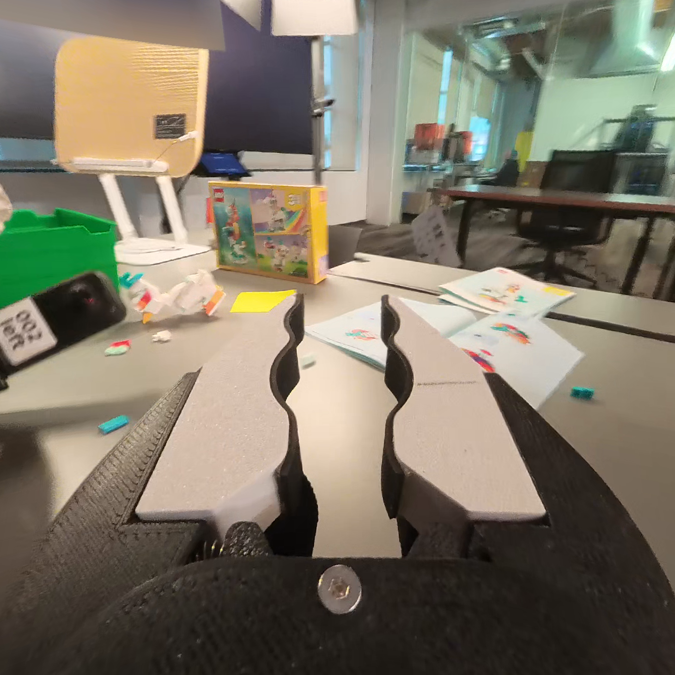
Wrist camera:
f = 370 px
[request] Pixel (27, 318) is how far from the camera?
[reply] 10.7 inches.
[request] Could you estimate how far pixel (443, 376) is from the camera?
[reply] 3.7 inches.
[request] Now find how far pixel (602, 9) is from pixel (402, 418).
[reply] 269.9 inches.
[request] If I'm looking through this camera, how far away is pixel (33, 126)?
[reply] 50.7 inches.
